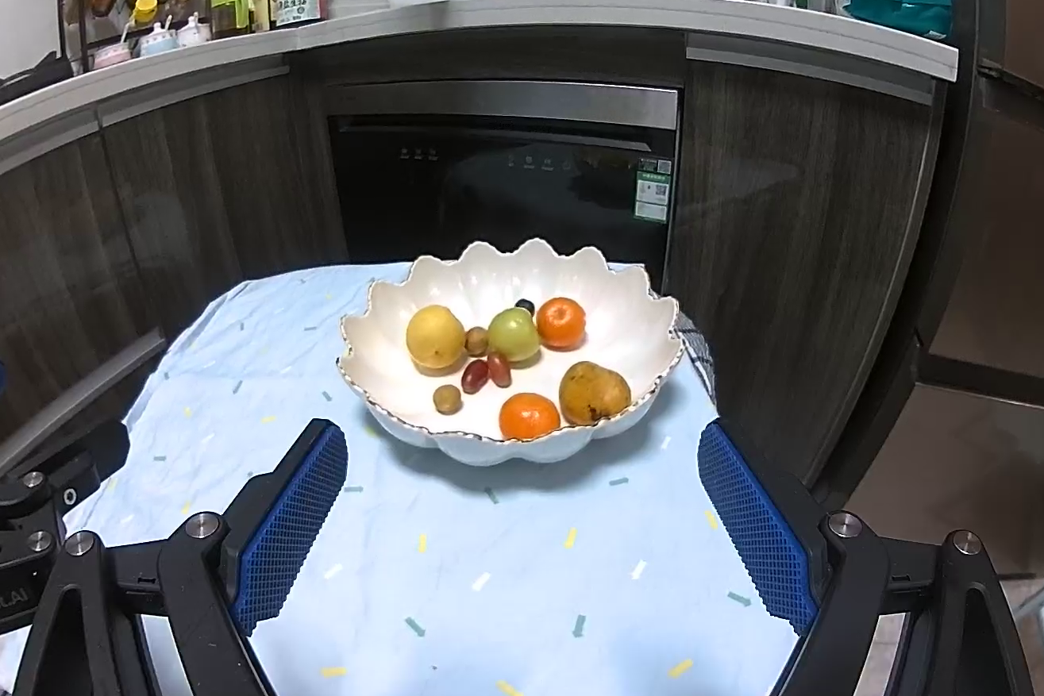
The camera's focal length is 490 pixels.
In camera coordinates, the white scalloped bowl has a depth of 44.0 centimeters.
Width-wise, the green fruit seen at (512,332) comes in at 4.3 centimeters.
